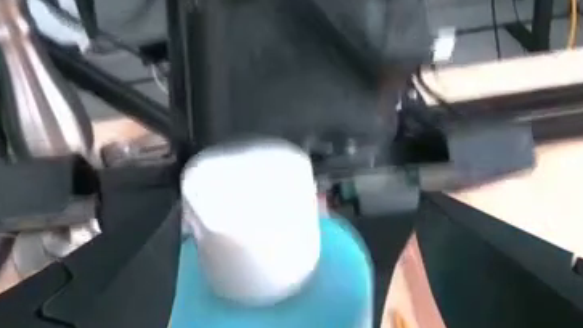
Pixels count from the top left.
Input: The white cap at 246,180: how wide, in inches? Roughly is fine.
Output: about 1 inch
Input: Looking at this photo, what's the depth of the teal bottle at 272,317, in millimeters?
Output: about 105 millimeters
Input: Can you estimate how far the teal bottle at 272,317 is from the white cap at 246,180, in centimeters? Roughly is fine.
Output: about 3 centimeters
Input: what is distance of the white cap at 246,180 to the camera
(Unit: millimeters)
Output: about 106 millimeters
